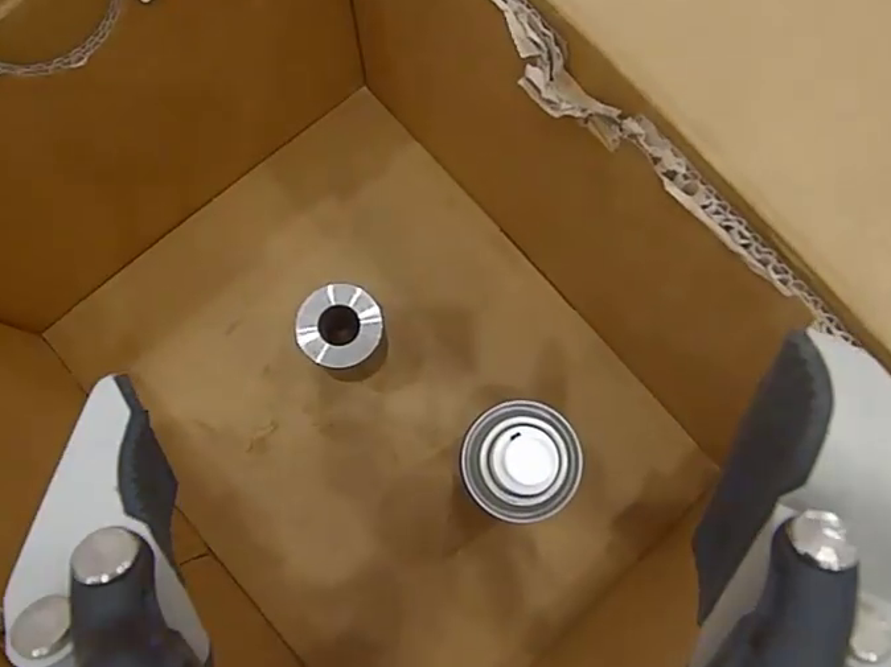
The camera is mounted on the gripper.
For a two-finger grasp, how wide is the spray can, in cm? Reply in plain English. From the image, the width of the spray can is estimated at 4.4 cm.
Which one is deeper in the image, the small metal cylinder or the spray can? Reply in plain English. Of the two, the spray can and the small metal cylinder, the farther is the small metal cylinder.
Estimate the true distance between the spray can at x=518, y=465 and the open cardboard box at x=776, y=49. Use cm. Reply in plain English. Measured point to point, the spray can and the open cardboard box are 15.8 cm apart.
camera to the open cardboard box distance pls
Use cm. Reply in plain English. The open cardboard box lies at roughly 18.9 cm from the camera.
